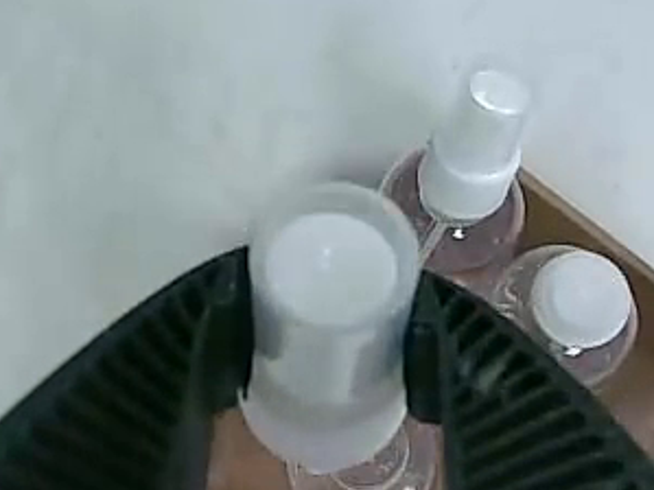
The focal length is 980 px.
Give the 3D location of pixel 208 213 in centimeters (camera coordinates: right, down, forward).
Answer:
(-4.4, -1.2, 36.7)

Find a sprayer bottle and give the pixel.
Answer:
(462, 169)

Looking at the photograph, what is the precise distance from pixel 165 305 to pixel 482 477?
0.152 ft

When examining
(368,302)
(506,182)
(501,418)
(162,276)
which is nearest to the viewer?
(501,418)

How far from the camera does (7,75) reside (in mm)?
387

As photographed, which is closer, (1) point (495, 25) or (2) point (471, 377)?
(2) point (471, 377)

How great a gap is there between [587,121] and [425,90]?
0.207ft

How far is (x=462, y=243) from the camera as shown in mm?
266

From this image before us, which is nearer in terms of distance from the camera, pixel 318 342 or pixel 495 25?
pixel 318 342

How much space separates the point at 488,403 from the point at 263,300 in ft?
0.117

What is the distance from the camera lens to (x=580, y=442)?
0.098m

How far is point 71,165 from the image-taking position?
1.230 feet

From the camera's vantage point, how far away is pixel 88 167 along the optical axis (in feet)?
1.228

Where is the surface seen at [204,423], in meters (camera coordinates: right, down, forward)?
(-0.014, 0.020, 0.114)

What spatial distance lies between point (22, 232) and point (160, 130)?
2.45 inches

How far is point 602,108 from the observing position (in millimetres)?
372

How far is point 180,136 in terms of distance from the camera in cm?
37.6

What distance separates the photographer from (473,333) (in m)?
0.121
